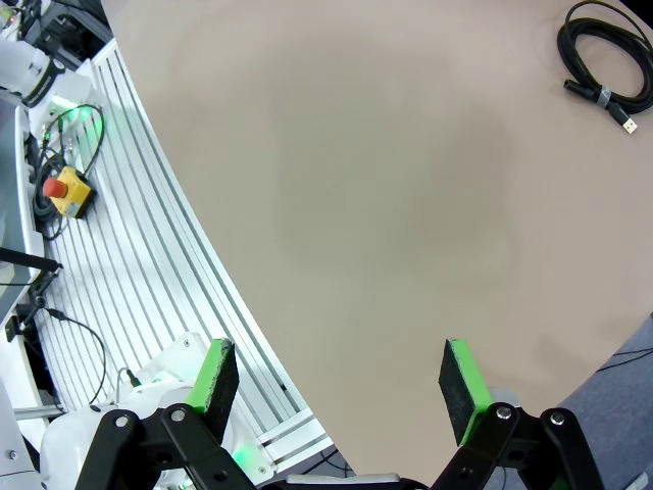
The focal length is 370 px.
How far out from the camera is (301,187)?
1.157 ft

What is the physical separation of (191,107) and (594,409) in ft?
4.542

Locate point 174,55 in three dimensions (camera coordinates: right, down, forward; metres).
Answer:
(-0.220, -0.284, 0.446)

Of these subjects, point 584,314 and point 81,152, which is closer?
point 584,314

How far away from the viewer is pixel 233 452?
452 mm

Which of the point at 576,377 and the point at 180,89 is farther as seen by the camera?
the point at 180,89

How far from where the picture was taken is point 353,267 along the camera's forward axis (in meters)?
0.325

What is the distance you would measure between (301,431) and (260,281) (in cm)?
24.4

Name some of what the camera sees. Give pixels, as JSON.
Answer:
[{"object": "USB cable coil", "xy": [602, 52]}]

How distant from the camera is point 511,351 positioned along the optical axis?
0.906ft

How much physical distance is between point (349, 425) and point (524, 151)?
0.295 m

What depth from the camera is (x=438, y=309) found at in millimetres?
300

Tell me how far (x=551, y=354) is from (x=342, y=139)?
0.909 feet

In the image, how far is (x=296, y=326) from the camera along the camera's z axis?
0.331 meters

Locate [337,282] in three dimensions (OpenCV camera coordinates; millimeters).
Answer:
(8, 26, 328)

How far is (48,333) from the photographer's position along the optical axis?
63.8 cm

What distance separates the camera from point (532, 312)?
0.276m

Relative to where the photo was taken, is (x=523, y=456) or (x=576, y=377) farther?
(x=576, y=377)
